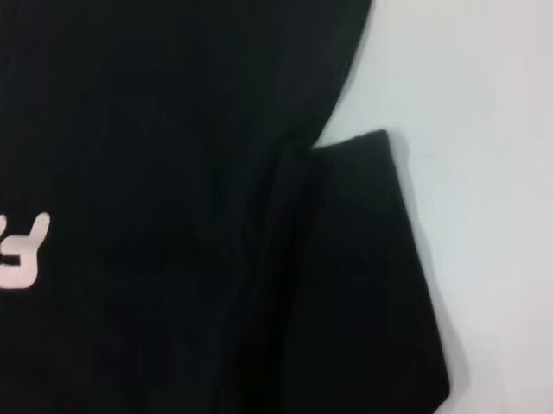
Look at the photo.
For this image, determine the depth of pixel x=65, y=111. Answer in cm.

~35.4 cm

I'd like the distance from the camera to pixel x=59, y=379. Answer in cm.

~28.7 cm

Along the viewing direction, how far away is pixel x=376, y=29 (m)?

~0.281 m

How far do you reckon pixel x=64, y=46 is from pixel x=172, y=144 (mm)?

~135 mm

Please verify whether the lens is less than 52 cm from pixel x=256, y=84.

yes

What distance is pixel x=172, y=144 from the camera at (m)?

~0.310 m

